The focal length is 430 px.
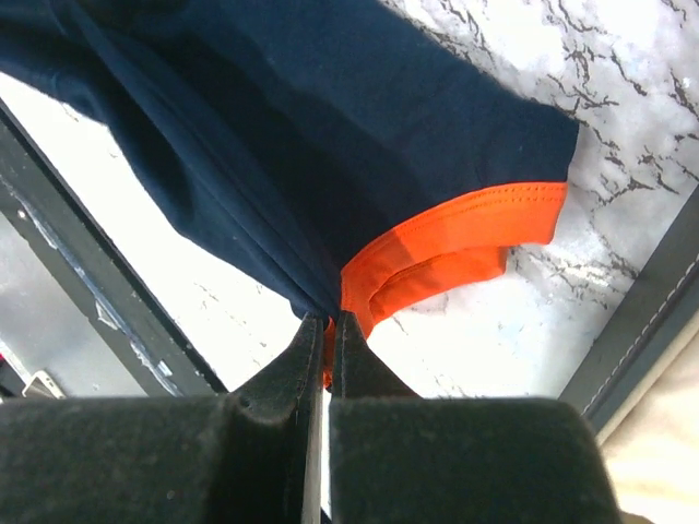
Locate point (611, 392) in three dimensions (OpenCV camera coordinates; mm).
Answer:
(77, 38, 126)

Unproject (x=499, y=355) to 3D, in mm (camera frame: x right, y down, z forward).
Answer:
(68, 42, 198)

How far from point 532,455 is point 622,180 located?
0.141 meters

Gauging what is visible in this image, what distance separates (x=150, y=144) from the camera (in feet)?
0.551

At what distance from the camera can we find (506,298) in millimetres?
184

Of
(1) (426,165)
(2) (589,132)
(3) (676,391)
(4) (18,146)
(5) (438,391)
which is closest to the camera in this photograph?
(3) (676,391)

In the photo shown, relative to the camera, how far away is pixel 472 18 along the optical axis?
0.143 meters

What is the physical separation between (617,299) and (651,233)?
2.8cm

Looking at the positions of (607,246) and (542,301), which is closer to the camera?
(607,246)

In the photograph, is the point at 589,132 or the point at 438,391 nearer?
the point at 589,132

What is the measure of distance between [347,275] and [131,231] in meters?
0.234

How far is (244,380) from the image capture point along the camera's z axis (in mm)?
337

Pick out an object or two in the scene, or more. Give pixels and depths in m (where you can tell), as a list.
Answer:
- underwear (306, 142): 0.189 m
- orange band (459, 235)

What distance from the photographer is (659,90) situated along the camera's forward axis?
12.6cm

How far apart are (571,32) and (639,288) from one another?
86 millimetres

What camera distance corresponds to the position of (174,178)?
0.557 ft

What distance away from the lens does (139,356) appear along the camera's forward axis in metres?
0.416

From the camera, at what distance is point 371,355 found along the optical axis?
0.101 m
